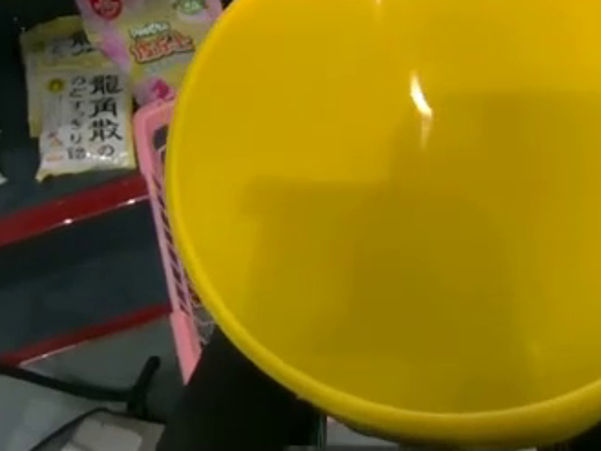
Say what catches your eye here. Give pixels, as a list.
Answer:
- yellow-lidded chip can (453, 172)

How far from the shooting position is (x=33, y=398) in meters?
1.290

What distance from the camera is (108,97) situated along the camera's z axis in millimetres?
893

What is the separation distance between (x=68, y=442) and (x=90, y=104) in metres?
0.539

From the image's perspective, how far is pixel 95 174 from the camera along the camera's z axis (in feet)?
2.867

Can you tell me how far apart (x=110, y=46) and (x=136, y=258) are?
0.560 m

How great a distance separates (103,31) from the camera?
77.3 cm

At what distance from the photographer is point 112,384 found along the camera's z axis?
50.76 inches

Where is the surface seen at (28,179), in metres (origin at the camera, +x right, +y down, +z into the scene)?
(-0.371, -0.064, 0.883)

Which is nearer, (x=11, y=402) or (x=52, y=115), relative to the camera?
(x=52, y=115)

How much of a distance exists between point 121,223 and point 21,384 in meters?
0.374

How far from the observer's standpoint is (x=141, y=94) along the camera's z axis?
0.850 meters

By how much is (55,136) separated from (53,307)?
0.495 m

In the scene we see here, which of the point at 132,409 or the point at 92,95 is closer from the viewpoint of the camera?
the point at 92,95

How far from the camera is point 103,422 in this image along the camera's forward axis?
41.21 inches

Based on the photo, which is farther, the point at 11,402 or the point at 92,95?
the point at 11,402

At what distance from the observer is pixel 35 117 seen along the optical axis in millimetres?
897

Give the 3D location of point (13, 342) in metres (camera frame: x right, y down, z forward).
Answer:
(-0.544, 0.224, 1.250)
